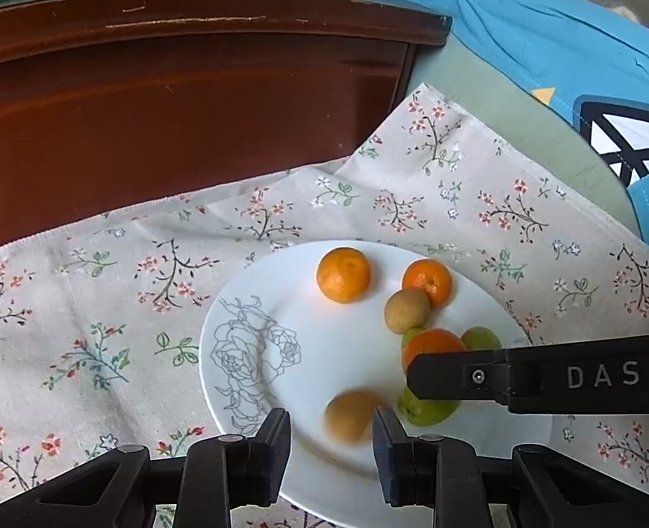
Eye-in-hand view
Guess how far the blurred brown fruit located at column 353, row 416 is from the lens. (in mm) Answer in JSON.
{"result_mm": 216}
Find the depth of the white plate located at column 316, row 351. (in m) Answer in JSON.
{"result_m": 0.253}
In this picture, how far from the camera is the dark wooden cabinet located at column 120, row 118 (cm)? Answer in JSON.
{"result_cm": 26.1}
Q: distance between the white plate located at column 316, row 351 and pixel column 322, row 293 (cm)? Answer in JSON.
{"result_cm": 4.7}
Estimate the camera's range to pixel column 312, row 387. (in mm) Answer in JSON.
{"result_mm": 233}
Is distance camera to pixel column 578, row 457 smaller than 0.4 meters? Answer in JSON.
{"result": true}
